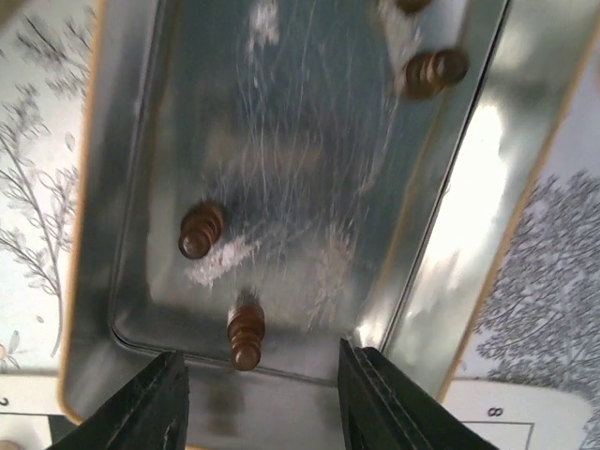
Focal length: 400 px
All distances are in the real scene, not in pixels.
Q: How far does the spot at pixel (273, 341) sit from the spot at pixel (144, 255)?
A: About 0.065 m.
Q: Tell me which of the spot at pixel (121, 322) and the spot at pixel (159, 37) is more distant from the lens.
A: the spot at pixel (121, 322)
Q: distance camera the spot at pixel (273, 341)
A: About 0.171 m from the camera.
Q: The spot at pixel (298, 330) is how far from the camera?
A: Approximately 0.170 m.
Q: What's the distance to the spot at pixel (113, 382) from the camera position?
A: 0.152 m or so.
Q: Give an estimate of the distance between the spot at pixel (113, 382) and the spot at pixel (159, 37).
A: Roughly 0.130 m.
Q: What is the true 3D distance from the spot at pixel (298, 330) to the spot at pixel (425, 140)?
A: About 0.091 m, straight-line.
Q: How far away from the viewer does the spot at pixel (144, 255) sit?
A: 0.155 m from the camera.
